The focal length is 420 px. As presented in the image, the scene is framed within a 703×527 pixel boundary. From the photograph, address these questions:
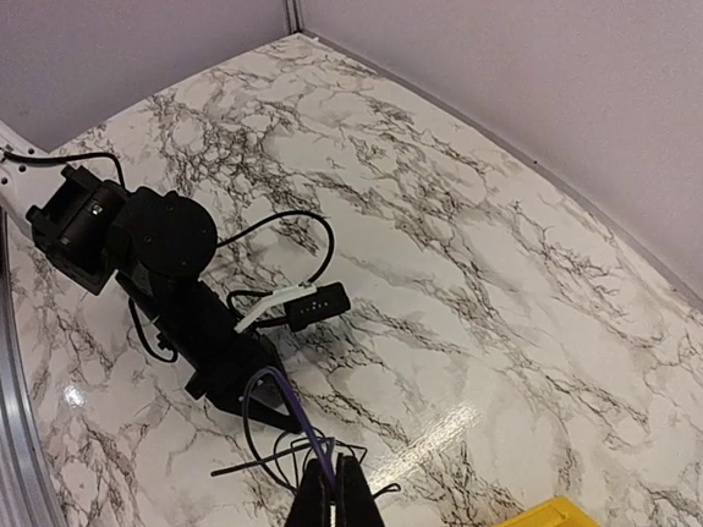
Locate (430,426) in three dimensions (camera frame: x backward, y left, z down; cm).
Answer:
(-35.5, -7.2, 14.5)

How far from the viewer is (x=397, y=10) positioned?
615 mm

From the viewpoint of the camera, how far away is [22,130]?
25.20 inches

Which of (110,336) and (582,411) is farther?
(110,336)

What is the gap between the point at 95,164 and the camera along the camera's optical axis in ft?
2.006

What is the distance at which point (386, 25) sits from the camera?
65.9 cm

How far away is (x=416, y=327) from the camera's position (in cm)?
41.4

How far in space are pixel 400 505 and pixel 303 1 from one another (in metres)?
0.940

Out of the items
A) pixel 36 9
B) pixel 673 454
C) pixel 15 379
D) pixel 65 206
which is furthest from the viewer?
pixel 36 9

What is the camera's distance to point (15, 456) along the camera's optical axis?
0.330 m

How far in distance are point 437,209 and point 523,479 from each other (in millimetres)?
320

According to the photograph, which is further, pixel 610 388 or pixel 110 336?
pixel 110 336

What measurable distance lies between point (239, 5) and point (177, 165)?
18.21 inches

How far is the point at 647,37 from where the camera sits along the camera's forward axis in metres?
0.327

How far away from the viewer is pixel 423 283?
0.444m

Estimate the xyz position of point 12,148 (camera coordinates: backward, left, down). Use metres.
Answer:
(-0.249, 0.267, -0.092)

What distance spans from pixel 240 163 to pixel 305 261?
207 mm

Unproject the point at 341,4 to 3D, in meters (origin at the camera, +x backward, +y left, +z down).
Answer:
(-0.717, 0.014, -0.506)

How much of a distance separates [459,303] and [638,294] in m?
0.229

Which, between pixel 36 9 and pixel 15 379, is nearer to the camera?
pixel 15 379

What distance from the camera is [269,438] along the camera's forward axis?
13.92 inches

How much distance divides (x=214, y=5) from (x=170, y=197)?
28.52 inches

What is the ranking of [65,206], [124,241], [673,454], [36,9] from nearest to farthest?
[124,241], [65,206], [673,454], [36,9]
